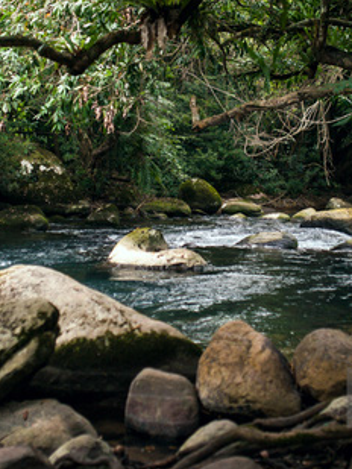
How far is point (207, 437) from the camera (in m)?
3.588
